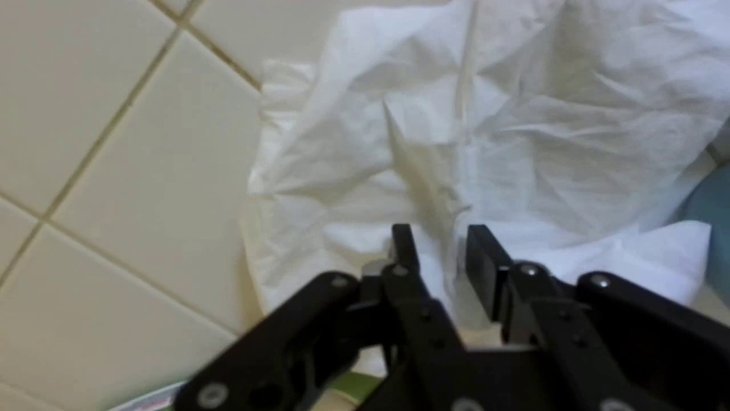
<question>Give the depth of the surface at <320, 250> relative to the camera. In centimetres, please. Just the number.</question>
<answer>18.7</answer>
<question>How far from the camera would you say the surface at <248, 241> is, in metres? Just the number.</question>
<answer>0.186</answer>
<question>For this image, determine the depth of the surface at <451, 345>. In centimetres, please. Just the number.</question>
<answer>8.8</answer>
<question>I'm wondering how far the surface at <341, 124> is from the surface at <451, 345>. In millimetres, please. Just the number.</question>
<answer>100</answer>
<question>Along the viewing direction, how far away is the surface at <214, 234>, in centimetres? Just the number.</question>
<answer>19.3</answer>
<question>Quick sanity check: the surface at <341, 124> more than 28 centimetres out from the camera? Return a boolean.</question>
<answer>False</answer>
